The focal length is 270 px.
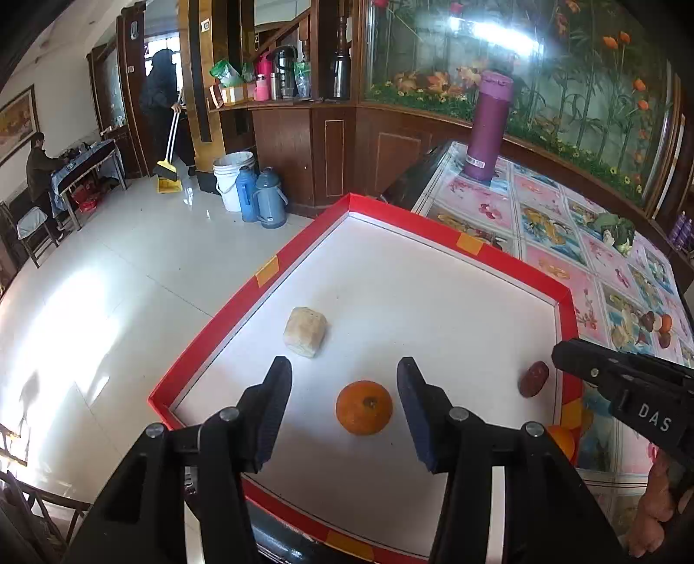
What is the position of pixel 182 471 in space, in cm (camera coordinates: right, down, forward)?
(-5.4, 5.9, 6.1)

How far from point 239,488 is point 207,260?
60.95 inches

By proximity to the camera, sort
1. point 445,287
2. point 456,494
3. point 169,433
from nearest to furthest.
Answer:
point 456,494, point 169,433, point 445,287

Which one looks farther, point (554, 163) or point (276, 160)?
point (276, 160)

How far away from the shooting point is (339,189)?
1.521 meters

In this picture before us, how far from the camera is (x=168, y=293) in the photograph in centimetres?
120.4

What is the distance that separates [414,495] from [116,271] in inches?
79.33

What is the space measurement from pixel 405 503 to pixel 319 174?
60.91 inches

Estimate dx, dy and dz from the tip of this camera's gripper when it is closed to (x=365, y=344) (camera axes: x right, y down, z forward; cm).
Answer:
(1.5, 0.1, 5.1)

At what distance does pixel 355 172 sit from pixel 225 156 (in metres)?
0.954

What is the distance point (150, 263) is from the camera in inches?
53.76

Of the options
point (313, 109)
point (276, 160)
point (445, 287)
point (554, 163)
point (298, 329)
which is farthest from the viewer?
point (276, 160)

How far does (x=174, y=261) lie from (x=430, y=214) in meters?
1.551

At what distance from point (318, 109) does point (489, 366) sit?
141.0 cm

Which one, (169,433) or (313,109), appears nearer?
(169,433)

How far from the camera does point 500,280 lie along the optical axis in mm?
239

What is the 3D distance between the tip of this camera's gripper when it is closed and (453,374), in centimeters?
8.8

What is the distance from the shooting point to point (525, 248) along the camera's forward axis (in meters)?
0.293

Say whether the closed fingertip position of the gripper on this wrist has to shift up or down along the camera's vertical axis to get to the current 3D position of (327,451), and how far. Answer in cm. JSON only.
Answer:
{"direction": "down", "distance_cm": 5.5}

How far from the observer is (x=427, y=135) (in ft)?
3.671

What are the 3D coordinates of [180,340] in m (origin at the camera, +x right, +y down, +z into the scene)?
(-0.735, 0.210, 1.027)

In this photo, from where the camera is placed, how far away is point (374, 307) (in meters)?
0.204

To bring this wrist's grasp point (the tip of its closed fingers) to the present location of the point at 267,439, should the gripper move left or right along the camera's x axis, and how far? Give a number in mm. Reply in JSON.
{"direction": "left", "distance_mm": 26}

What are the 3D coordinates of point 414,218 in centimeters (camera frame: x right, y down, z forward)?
(6.9, -7.5, 25.3)

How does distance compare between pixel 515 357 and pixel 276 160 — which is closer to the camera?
pixel 515 357

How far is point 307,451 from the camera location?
133mm

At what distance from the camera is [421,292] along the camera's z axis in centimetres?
21.8
